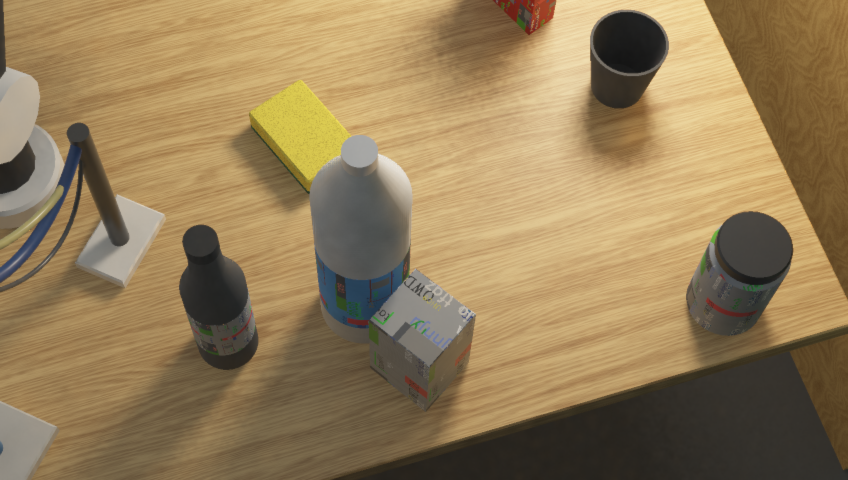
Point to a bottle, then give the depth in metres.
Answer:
(360, 235), 1.160 metres

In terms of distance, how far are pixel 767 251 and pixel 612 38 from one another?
0.327 m

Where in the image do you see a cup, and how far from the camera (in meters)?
[625,53], 1.503 meters

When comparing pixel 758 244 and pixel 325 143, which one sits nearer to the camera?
pixel 758 244

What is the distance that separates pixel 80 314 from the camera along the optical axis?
1379mm

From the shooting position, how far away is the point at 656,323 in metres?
1.391

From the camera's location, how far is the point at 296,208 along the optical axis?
1.437 m

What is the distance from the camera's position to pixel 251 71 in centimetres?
150.7

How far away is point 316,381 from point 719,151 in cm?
49.6

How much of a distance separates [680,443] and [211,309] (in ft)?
3.429

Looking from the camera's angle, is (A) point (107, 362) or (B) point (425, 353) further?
(A) point (107, 362)

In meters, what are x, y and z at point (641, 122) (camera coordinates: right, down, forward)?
(0.234, -0.127, 1.492)

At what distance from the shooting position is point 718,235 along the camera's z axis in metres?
1.284

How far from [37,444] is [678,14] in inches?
32.53

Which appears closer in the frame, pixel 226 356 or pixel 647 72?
pixel 226 356

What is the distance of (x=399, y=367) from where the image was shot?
129.3cm

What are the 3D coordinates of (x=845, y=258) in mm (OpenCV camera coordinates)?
(567, 25, 1864)

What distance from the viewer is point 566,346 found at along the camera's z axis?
4.520ft

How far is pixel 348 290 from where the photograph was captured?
1.259m
